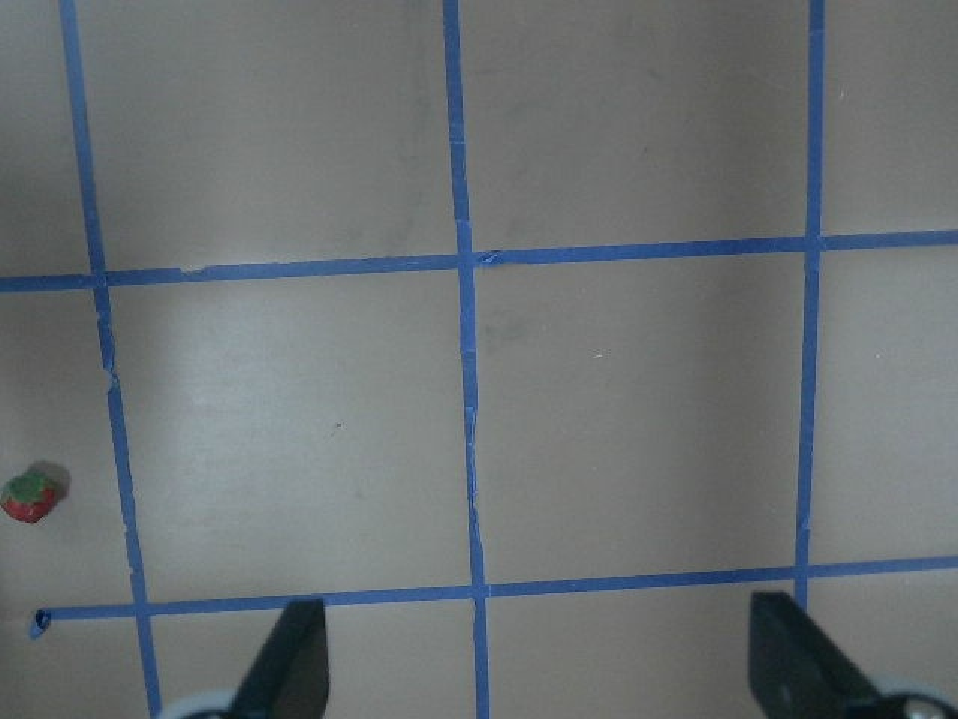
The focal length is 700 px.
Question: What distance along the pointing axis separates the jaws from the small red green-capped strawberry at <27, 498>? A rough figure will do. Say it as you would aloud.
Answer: Two hundred ninety-five millimetres.

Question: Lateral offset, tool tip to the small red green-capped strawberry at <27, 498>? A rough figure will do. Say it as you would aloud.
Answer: Left: three hundred twenty millimetres.

